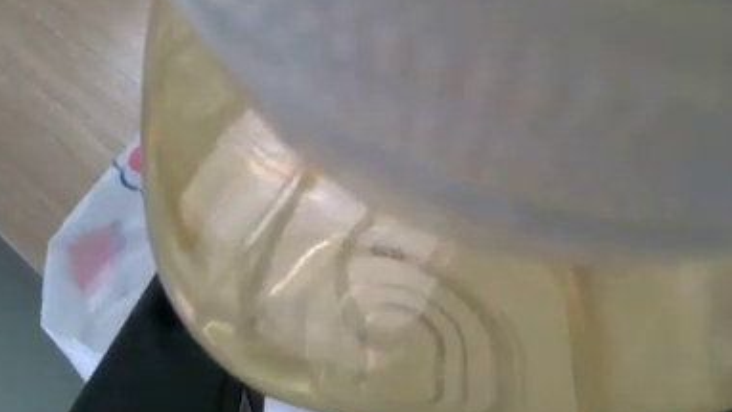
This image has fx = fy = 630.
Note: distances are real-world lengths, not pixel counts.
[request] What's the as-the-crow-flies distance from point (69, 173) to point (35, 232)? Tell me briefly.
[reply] The distance from point (69, 173) to point (35, 232) is 1.4 inches.
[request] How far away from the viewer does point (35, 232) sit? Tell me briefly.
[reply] Point (35, 232) lies at roughly 13.2 inches from the camera.
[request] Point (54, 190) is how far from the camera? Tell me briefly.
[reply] The depth of point (54, 190) is 13.6 inches.
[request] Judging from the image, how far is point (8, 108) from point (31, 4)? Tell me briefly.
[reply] The straight-line distance between point (8, 108) and point (31, 4) is 3.2 inches.
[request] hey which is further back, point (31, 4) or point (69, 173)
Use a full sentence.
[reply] Comparing how far point (31, 4) and point (69, 173) are from the camera, the farther is point (31, 4).
